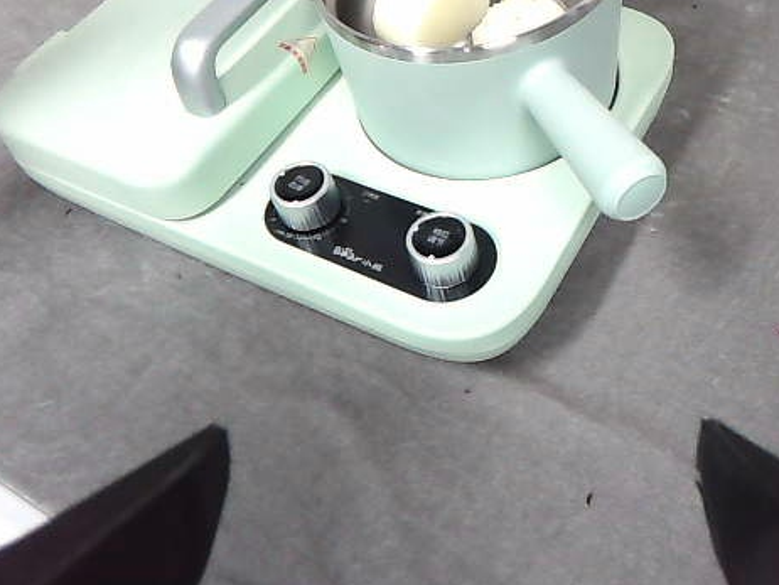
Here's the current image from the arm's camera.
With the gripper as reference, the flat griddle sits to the left.
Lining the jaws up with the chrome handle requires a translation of twelve centimetres left and four centimetres up.
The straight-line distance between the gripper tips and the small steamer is twenty-seven centimetres.
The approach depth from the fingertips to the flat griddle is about thirty-four centimetres.
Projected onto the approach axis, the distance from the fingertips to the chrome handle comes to thirty-two centimetres.
